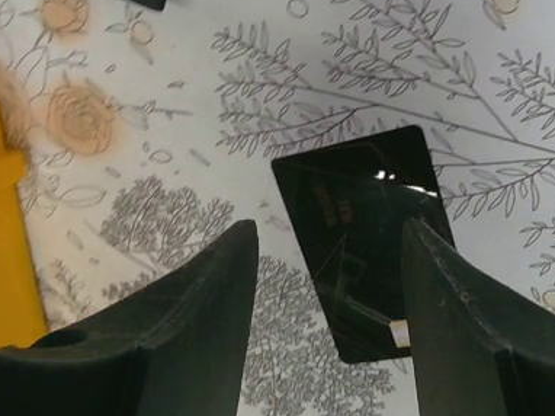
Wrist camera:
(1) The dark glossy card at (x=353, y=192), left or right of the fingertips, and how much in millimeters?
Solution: right by 8mm
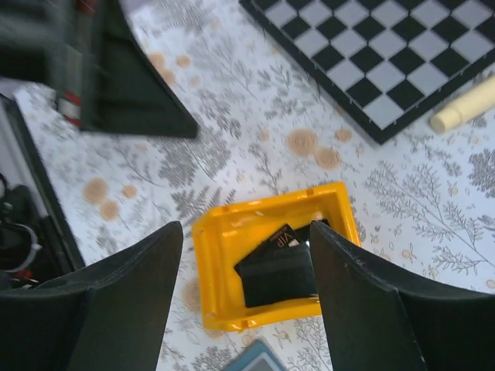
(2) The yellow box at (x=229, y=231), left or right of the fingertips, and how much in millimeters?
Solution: left by 22mm
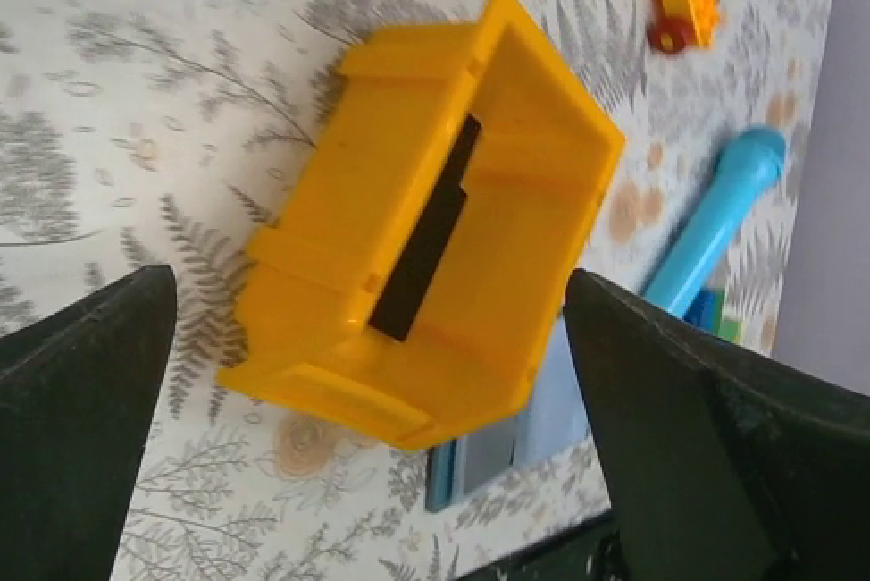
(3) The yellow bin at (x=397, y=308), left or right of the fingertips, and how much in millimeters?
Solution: right by 11mm
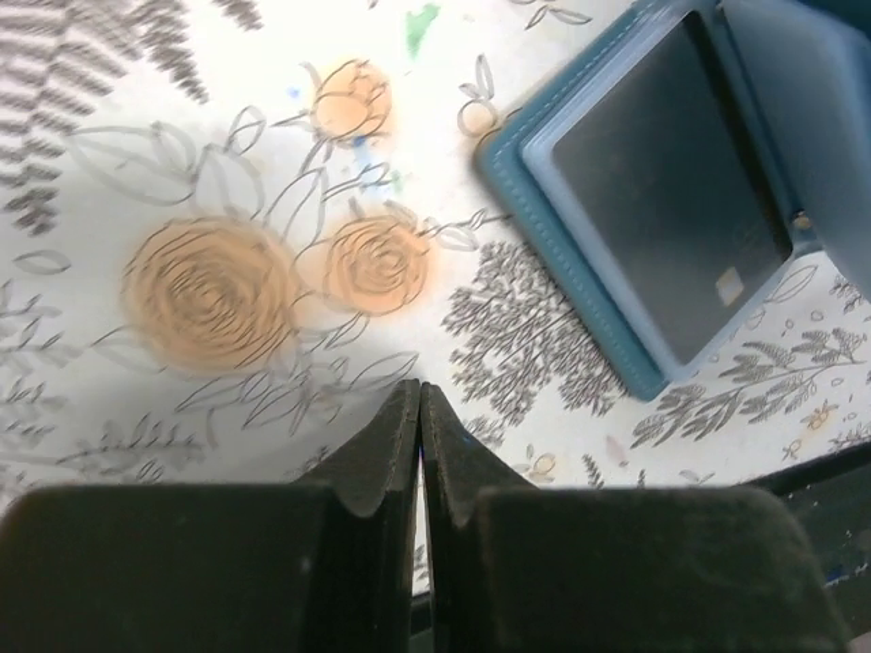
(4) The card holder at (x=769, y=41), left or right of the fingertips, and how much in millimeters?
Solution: right by 80mm
